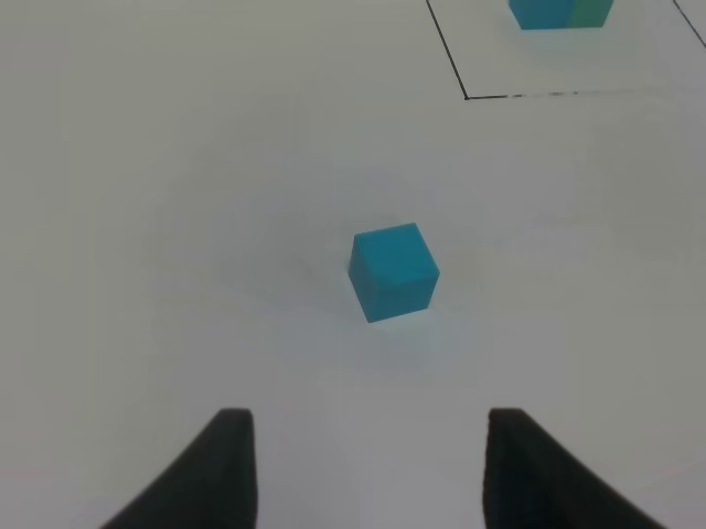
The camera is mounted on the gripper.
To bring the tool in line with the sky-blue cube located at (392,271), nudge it right.
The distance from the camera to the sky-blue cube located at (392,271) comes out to 0.378 m.
